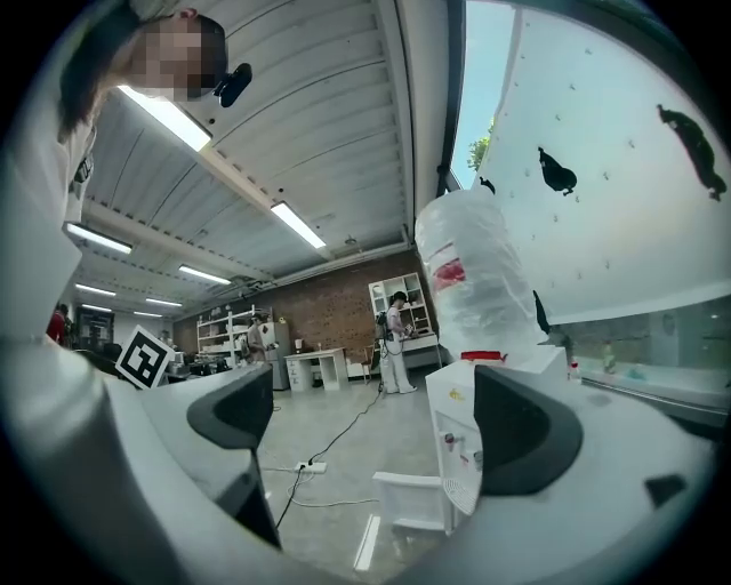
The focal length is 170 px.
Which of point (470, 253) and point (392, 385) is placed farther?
point (392, 385)

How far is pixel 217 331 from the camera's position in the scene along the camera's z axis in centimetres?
401.3

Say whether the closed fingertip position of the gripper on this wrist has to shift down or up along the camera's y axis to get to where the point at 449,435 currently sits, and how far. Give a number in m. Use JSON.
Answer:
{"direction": "down", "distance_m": 0.331}

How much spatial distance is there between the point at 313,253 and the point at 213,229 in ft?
6.809

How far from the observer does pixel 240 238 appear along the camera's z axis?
2.603m

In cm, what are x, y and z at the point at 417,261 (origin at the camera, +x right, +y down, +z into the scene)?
(108.6, -63.0, 374.7)

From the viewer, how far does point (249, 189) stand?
1634 millimetres

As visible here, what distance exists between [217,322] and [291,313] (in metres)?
2.469

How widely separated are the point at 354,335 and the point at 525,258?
3.382 metres

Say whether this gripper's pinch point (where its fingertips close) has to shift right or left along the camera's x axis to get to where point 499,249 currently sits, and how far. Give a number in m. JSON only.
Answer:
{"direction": "right", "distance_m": 0.305}

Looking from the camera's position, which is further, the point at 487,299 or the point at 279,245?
the point at 279,245

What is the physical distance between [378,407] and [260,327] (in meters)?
3.114

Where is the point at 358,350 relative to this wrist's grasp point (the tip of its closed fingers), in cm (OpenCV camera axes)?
(-23.5, 129.3, 354.4)

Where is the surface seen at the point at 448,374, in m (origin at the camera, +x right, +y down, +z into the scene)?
(0.209, 0.225, 0.404)

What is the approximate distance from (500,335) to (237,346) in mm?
5153

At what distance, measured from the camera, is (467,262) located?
0.357 m

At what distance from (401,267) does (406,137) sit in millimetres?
2658

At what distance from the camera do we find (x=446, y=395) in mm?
374

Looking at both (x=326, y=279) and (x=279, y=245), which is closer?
(x=279, y=245)

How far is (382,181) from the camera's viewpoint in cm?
217.8

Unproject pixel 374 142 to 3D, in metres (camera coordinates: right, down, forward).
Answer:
(0.055, -1.637, 1.571)

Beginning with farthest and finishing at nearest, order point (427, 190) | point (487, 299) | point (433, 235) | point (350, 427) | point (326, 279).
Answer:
point (326, 279), point (427, 190), point (350, 427), point (433, 235), point (487, 299)

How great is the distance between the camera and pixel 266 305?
4375 mm

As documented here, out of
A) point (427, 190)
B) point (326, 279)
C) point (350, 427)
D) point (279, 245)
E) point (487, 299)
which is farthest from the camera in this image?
point (326, 279)

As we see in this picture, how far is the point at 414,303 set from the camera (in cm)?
337.1

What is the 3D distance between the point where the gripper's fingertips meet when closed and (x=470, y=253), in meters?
0.368

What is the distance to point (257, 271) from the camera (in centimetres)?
395.2
